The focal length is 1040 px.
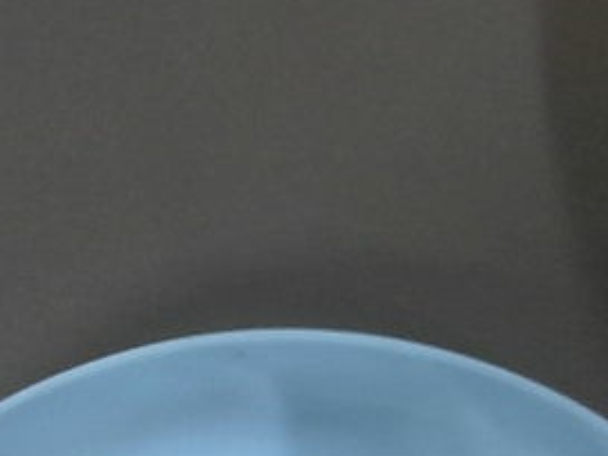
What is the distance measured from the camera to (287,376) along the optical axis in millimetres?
167

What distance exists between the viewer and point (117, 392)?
0.164m

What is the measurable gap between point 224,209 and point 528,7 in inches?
2.49

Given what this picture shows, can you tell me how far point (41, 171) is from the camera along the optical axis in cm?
18.2

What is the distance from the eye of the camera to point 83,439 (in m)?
0.169

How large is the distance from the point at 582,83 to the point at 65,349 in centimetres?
10.1

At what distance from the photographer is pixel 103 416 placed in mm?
167

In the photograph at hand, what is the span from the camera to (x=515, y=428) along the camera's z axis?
0.167m

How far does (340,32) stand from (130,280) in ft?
0.186

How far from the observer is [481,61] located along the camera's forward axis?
0.603ft

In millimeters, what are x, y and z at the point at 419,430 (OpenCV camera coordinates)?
(19, 34, 172)

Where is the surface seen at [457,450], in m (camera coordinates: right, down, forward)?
(0.026, 0.037, 0.172)

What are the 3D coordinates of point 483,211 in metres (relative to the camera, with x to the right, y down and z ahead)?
(0.031, -0.003, 0.183)

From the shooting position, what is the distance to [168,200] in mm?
182

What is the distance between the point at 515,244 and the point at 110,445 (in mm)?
78

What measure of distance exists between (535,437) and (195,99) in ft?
0.266

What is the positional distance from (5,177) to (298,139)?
0.052 m

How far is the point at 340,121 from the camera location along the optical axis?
183 mm
